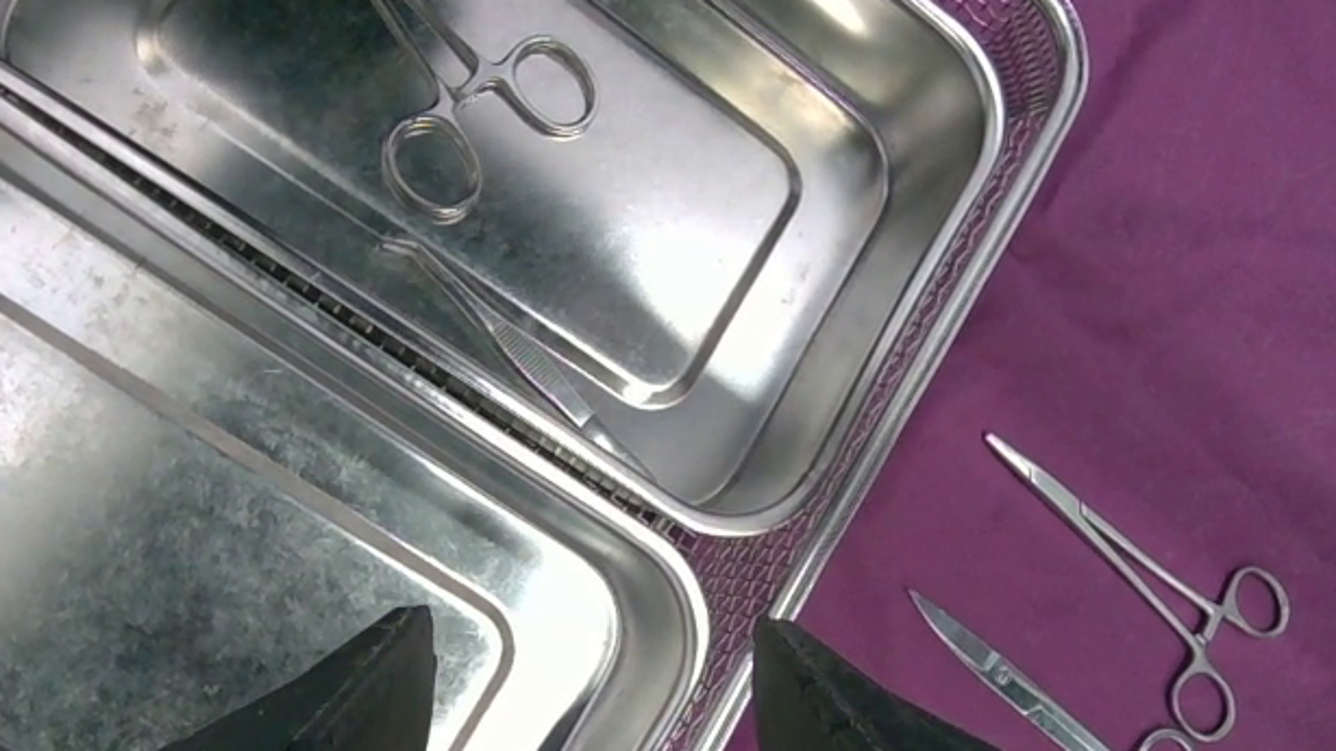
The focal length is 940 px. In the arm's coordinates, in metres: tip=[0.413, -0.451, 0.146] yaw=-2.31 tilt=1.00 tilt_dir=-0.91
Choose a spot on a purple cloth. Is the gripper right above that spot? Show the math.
Purple cloth: pixel (1241, 347)
Where the gripper would land: (485, 625)
Error right in the picture ~ 0.276 m
Error up in the picture ~ 0.100 m
Picture right, in the arm's axes = (cos(yaw), sin(yaw)) = (cos(-2.31), sin(-2.31)) = (-0.674, -0.739)
Picture up, in the arm's axes = (-sin(yaw), cos(yaw)) = (0.739, -0.674)
Move = error right * picture right + error up * picture up = 0.276 * (-0.674, -0.739) + 0.100 * (0.739, -0.674) = (-0.112, -0.271) m
Goal = tip + move = (0.413, -0.451) + (-0.112, -0.271) = (0.301, -0.722) m
Distance to move = sqrt((-0.112)**2 + (-0.271)**2) = 0.293 m
Lined up (within 0.02 m)? 0.293 >= 0.02, so no
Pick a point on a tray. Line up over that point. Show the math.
Tray: pixel (70, 488)
Where the gripper would land: (485, 625)
Error right in the picture ~ -0.105 m
Error up in the picture ~ 0.034 m
Picture right, in the arm's axes = (cos(yaw), sin(yaw)) = (cos(-2.31), sin(-2.31)) = (-0.674, -0.739)
Picture up, in the arm's axes = (-sin(yaw), cos(yaw)) = (0.739, -0.674)
Move = error right * picture right + error up * picture up = -0.105 * (-0.674, -0.739) + 0.034 * (0.739, -0.674) = (0.096, 0.055) m
Goal = tip + move = (0.413, -0.451) + (0.096, 0.055) = (0.509, -0.396) m
Distance to move = sqrt(0.096**2 + 0.055**2) = 0.111 m
Lined up already (within 0.02 m)? 0.111 >= 0.02, so no
